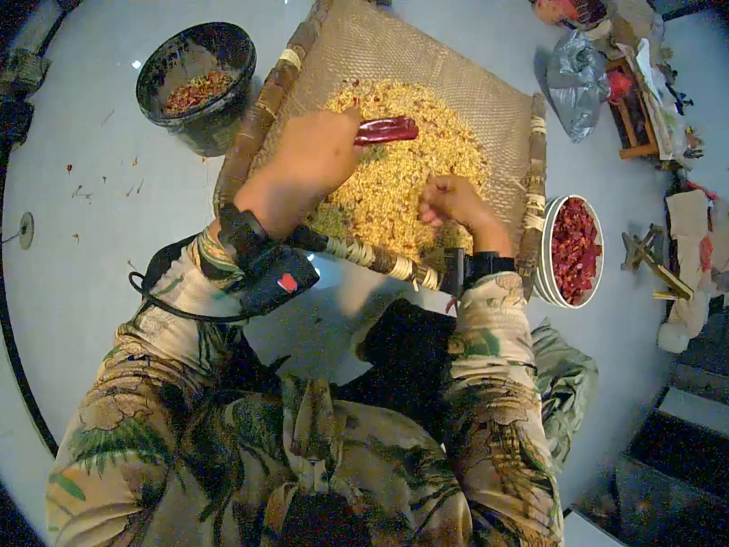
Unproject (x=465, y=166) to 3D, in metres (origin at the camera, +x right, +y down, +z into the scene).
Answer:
(0.199, -0.213, 0.503)

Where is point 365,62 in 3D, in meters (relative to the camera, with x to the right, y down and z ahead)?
(-0.002, -0.426, 0.449)

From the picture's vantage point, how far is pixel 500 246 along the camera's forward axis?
0.341m

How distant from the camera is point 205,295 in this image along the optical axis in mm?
210

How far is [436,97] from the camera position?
1.645 ft

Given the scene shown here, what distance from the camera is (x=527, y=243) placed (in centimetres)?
47.5

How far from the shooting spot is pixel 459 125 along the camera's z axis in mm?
518

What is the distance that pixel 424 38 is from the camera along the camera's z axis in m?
0.469

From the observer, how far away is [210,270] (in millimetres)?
212

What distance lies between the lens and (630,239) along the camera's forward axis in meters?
1.135

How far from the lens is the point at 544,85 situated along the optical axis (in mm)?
852
